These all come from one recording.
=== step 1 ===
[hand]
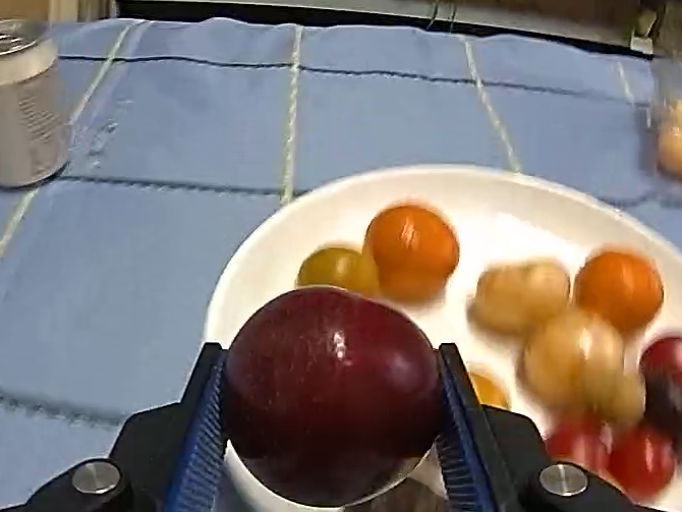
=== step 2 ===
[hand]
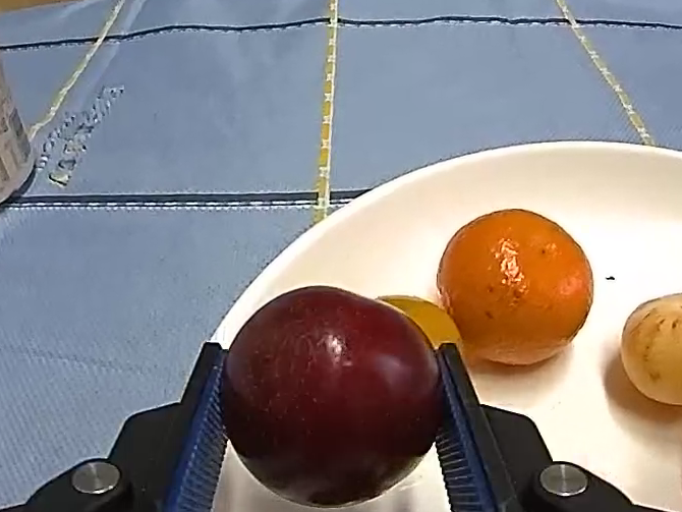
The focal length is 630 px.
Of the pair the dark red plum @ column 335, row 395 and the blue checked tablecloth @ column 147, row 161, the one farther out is the blue checked tablecloth.
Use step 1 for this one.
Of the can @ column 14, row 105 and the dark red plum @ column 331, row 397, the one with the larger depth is the can.
